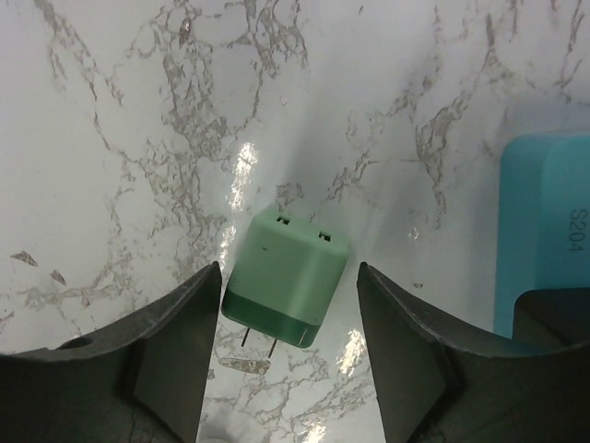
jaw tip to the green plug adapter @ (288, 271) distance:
11 mm
